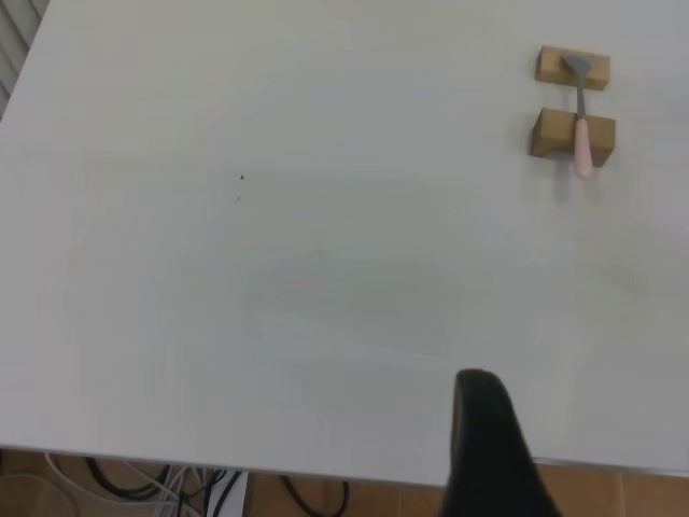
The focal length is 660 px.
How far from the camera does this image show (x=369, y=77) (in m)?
0.592

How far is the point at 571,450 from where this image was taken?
0.456 metres

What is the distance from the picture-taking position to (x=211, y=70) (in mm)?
592

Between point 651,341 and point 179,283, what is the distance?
13.99 inches

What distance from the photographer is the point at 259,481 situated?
117.7 cm

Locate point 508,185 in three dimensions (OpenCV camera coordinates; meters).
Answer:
(0.129, -0.067, 0.546)

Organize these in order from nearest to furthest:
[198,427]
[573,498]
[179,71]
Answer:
[198,427] → [179,71] → [573,498]

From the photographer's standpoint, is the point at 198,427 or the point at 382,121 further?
the point at 382,121

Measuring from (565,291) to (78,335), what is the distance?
0.365 meters

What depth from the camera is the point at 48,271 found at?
1.661ft

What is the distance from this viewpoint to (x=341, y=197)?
0.538 m

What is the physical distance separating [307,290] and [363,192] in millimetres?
98

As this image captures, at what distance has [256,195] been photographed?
0.538m

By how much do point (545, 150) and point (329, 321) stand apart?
23.1cm

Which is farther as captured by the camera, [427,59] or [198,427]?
[427,59]

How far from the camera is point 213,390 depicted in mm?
469

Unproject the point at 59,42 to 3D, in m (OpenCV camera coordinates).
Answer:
(-0.264, -0.203, 0.603)

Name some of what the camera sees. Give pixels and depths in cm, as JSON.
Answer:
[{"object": "pink spoon", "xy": [584, 141], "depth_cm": 52.0}]
